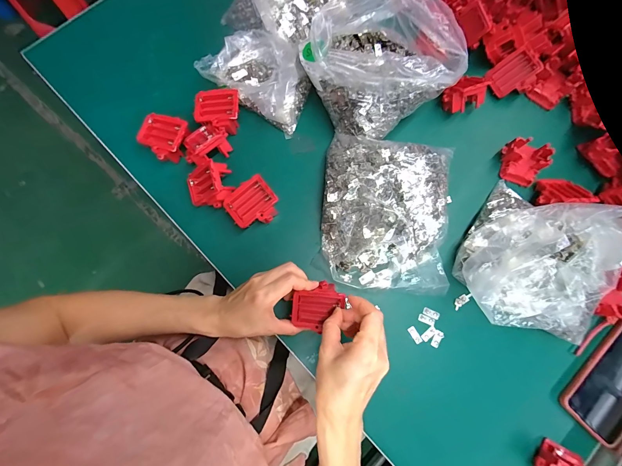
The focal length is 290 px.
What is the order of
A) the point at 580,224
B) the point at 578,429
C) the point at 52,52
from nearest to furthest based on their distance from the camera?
1. the point at 580,224
2. the point at 578,429
3. the point at 52,52

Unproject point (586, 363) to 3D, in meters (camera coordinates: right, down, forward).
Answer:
(0.372, 0.176, 0.396)

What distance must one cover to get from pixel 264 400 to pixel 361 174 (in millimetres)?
324

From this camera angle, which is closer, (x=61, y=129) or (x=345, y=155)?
(x=345, y=155)

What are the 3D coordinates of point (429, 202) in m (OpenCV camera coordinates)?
(0.166, -0.043, 0.411)

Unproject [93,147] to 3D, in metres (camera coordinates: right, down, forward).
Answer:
(-0.905, -0.354, 1.223)

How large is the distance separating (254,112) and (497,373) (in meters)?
0.52

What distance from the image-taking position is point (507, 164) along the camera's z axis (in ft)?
1.50

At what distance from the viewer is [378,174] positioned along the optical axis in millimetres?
402

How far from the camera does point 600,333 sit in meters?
0.41

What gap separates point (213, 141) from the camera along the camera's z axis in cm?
40.7

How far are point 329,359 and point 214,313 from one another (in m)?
0.16

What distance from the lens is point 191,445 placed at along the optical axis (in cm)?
25.6

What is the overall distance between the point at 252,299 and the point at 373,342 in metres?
0.14

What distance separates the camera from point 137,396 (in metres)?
0.26

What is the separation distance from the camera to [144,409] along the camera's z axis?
25.6cm

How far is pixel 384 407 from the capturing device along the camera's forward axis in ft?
1.38

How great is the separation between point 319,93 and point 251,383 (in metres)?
0.41

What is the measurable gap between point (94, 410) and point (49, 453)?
1.61 inches

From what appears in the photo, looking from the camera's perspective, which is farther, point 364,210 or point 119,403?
point 364,210

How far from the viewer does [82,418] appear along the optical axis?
0.22m

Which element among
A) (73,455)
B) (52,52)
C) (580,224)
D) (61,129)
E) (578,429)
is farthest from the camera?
(61,129)

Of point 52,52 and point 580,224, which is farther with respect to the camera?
point 52,52
